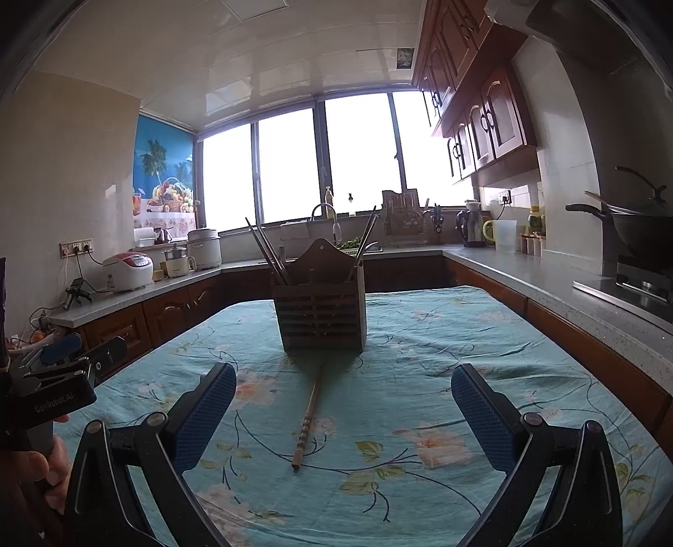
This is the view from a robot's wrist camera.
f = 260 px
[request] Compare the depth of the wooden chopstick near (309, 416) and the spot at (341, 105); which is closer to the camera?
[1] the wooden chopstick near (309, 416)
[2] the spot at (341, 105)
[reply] 1
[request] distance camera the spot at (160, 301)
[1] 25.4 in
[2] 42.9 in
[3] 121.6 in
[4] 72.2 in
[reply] 2
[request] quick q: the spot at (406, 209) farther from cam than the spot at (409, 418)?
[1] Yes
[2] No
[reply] 1
